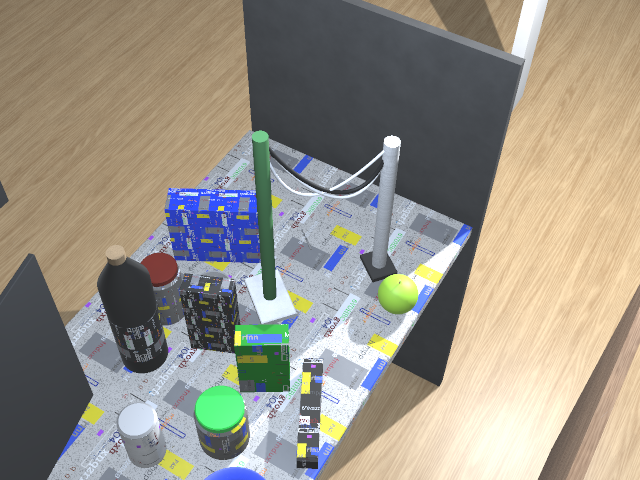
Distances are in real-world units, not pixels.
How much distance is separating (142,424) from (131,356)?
183 mm

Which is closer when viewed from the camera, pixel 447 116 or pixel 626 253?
pixel 447 116

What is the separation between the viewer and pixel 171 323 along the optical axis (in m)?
1.60

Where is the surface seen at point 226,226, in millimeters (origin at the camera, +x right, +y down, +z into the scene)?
(-182, -26, 1613)

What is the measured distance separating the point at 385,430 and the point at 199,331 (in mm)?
912

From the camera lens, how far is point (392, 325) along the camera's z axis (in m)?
1.61

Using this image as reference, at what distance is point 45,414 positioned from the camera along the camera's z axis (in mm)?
1196

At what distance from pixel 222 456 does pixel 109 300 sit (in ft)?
1.08

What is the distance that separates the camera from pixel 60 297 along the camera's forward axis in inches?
99.39

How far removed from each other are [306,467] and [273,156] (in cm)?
53.6

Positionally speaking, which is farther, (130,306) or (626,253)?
(626,253)

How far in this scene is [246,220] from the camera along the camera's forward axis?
1597 mm

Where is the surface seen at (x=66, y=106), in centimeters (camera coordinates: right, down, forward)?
(-93.8, -49.4, 306.0)

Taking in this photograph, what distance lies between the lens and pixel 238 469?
1406 mm

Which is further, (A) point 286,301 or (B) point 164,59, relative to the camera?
(B) point 164,59

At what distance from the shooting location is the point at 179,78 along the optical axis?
3.17 metres

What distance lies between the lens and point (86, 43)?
3.29 metres

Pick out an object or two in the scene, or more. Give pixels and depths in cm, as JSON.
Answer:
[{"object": "jar", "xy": [222, 422], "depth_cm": 135.3}, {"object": "bottle", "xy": [132, 312], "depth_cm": 138.5}]
